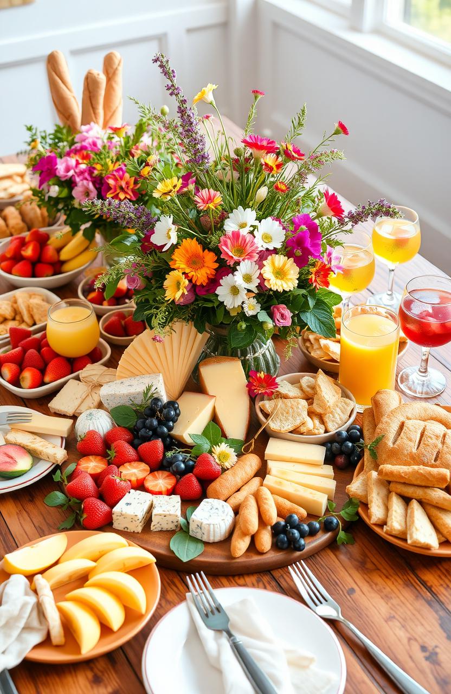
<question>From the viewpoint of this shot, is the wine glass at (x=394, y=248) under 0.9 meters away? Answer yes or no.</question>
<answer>no</answer>
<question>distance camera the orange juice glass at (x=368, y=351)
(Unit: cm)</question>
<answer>about 142.9 centimeters</answer>
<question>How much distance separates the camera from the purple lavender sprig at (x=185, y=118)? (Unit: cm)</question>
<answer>about 132.6 centimeters</answer>
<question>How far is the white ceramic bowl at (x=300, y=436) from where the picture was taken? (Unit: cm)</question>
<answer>about 139.2 centimeters</answer>
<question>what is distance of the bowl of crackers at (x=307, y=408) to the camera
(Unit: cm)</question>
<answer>about 141.4 centimeters</answer>
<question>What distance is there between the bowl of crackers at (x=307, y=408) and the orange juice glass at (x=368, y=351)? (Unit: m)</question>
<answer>about 0.118 meters</answer>
